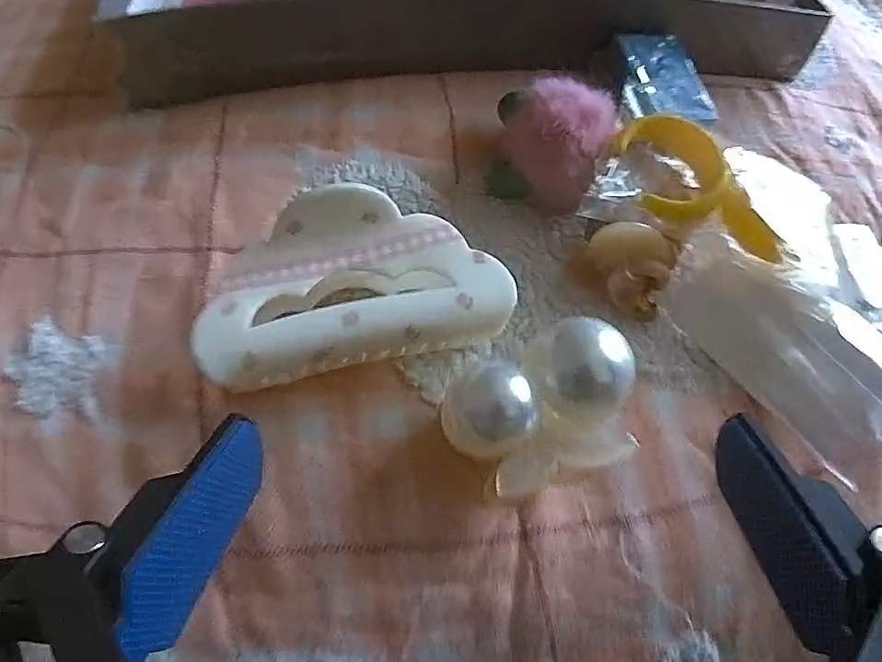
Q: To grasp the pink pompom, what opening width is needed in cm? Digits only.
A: 2.9
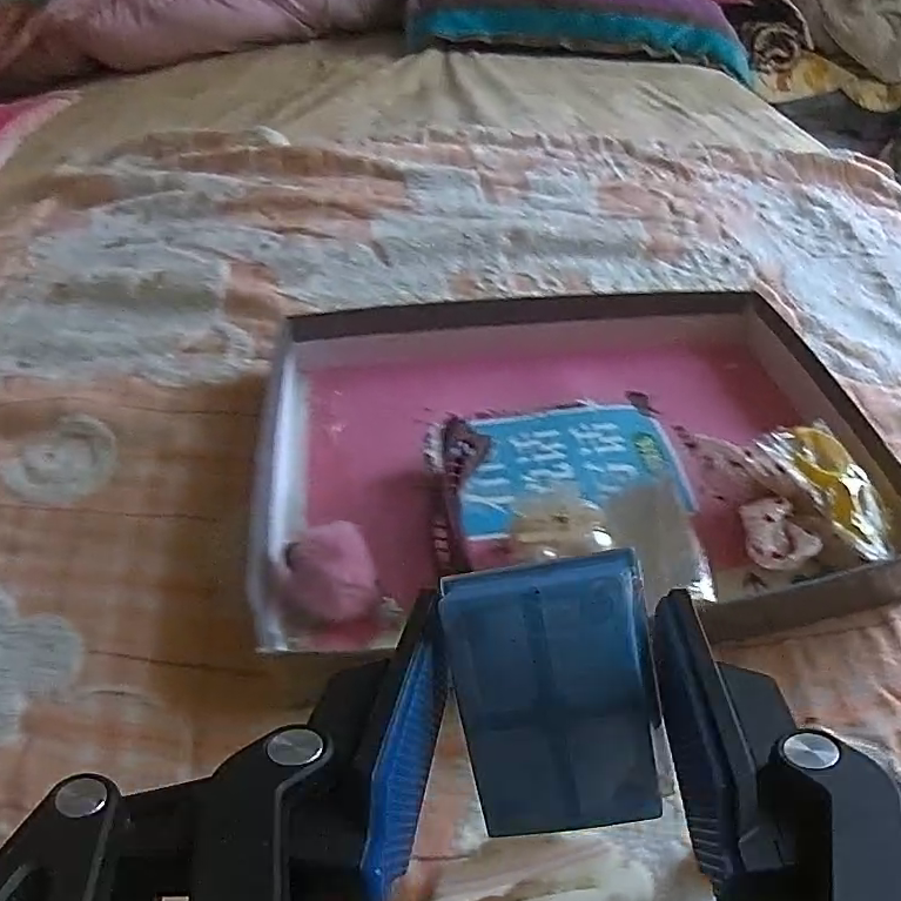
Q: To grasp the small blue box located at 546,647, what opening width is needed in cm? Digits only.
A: 2.9
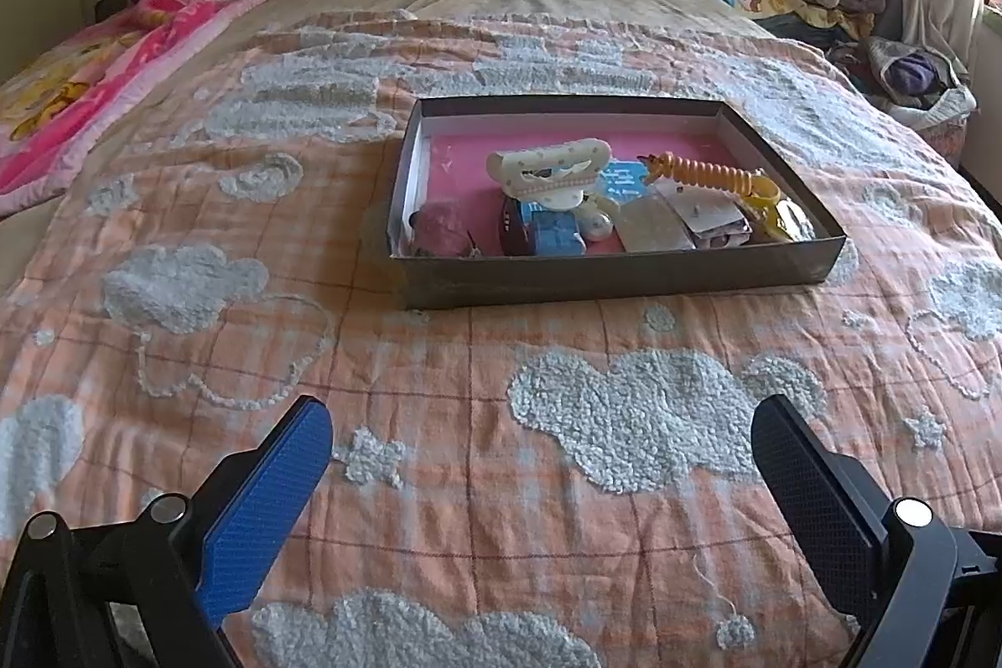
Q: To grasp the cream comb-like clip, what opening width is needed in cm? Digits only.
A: 3.9
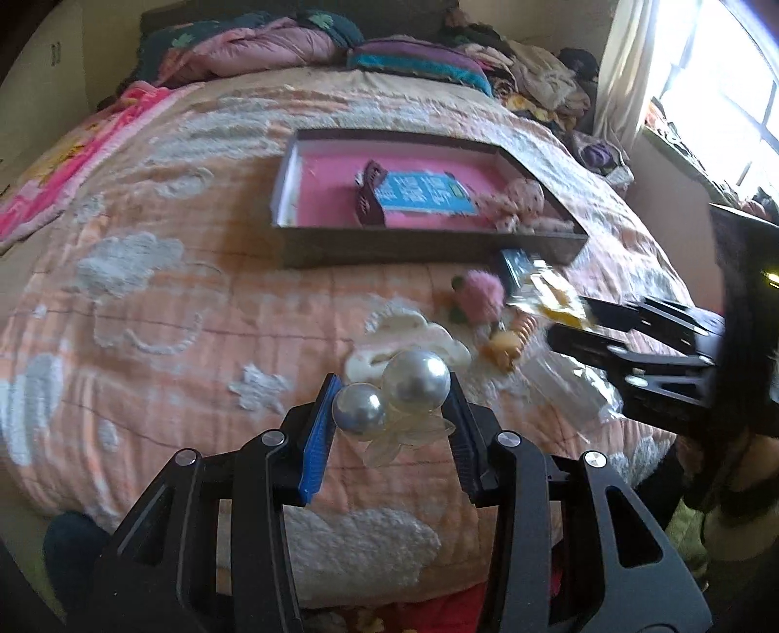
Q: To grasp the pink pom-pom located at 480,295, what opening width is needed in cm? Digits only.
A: 3.7
